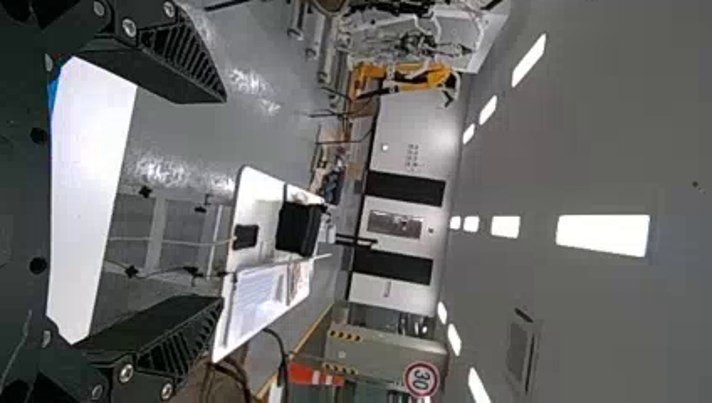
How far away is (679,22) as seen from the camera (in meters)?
2.28

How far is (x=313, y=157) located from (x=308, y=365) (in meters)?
2.86

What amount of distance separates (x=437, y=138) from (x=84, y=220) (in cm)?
979.4

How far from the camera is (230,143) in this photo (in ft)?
7.94

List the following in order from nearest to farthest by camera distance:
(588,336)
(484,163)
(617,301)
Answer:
1. (617,301)
2. (588,336)
3. (484,163)

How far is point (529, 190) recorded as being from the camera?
446.5cm

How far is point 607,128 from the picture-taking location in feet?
9.54

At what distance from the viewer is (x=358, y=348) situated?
770.1cm

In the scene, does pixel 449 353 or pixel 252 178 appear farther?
pixel 449 353

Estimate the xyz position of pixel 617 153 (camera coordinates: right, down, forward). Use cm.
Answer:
(195.6, -35.0, 270.3)

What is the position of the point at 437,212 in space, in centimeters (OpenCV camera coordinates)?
(219.5, 33.3, 987.5)

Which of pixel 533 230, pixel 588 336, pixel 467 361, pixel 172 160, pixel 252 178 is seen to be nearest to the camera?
pixel 252 178

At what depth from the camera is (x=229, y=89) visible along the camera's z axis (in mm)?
2296

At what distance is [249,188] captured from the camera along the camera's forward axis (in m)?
1.15

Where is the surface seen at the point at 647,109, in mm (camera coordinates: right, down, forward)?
(1968, -612, 2435)

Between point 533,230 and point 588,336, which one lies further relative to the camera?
point 533,230

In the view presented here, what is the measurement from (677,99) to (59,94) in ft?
9.54

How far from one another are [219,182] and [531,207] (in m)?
3.54

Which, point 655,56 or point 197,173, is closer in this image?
point 197,173

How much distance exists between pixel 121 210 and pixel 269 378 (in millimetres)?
3572

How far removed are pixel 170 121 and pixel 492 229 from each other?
5148 millimetres

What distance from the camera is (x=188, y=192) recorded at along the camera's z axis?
6.634 ft

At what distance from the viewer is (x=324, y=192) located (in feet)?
17.27
